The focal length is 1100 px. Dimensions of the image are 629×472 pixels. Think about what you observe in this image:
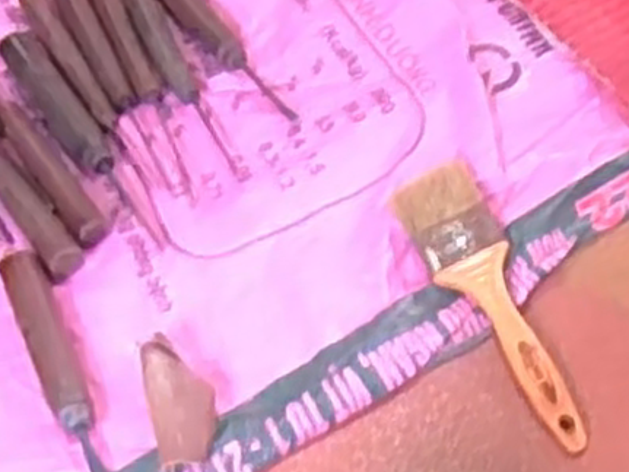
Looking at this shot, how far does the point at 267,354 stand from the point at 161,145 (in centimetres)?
15.5

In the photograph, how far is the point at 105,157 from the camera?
0.681m

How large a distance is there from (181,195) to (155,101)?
0.232 ft

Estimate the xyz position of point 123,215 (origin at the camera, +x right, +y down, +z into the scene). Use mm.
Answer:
(-107, -11, 658)

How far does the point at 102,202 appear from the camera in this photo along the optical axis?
0.663m

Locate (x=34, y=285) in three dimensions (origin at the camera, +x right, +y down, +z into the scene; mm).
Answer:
(-147, 27, 623)

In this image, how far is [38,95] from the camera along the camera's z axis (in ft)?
2.320

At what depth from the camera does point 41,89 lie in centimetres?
71.0

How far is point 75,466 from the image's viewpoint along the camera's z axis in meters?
0.570

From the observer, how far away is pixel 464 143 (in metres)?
0.656

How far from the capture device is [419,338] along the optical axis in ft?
1.927

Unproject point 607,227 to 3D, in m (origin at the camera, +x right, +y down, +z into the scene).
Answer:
(0.168, -0.006, 0.619)

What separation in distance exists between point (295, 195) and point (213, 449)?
0.164m

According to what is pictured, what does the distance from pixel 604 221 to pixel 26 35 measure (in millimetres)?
378

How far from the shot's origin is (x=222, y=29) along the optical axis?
0.729m

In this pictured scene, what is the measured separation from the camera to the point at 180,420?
0.570 meters

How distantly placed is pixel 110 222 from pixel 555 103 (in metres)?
0.272
